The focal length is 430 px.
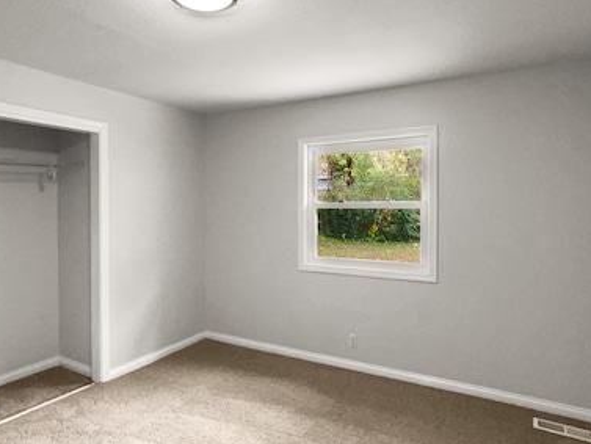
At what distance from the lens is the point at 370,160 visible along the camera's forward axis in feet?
12.8

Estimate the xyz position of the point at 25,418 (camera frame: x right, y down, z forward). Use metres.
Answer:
(-1.86, 1.35, 2.97)

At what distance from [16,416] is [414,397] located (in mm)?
2862

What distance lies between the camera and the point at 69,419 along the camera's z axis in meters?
2.95

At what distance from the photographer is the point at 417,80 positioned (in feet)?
11.1

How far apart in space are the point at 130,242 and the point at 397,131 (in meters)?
2.49

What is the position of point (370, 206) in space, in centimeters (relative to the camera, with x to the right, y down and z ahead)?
(67, -15, 390)

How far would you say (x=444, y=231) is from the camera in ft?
11.4

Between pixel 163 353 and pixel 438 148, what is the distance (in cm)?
311

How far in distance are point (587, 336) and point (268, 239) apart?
2638 millimetres

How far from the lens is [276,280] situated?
4260 millimetres

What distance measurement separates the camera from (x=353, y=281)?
12.8 ft

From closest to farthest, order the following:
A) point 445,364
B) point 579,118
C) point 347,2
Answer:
point 347,2 → point 579,118 → point 445,364

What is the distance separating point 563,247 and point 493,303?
0.62m

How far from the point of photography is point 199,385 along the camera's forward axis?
11.6 feet

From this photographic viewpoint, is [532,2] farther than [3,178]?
No

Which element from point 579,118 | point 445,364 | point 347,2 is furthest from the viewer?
point 445,364

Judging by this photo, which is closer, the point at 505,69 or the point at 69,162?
the point at 505,69

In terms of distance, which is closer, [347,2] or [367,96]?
[347,2]

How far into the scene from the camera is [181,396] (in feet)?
10.9

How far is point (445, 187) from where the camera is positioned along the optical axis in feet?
11.3

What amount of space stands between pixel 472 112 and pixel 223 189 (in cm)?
248

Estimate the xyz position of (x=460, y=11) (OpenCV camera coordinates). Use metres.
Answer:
(0.82, -1.06, 2.17)
